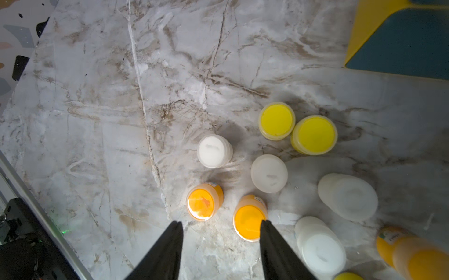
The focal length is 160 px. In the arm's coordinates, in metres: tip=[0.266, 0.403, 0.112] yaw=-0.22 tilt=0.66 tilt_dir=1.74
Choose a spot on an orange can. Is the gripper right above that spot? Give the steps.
Orange can: pixel (248, 218)
Going straight down, the gripper lands at: (240, 203)
Gap right in the picture ≈ 0.009 m
Gap up in the picture ≈ -0.012 m
Picture right, in the arm's axes = (cos(yaw), sin(yaw)) = (cos(-0.22), sin(-0.22)) = (0.976, -0.218)
Picture up, in the arm's axes = (-sin(yaw), cos(yaw)) = (0.218, 0.976)
Move = gap right × picture right + gap up × picture up = 0.009 × (0.976, -0.218) + (-0.012) × (0.218, 0.976) = (0.006, -0.014) m
New position = tip + move = (0.266, 0.403) + (0.006, -0.014) = (0.272, 0.389) m
Length of the move = √(0.006² + (-0.014)²) = 0.015 m
Lined up (within 0.02 m)? 0.015 < 0.02, so yes
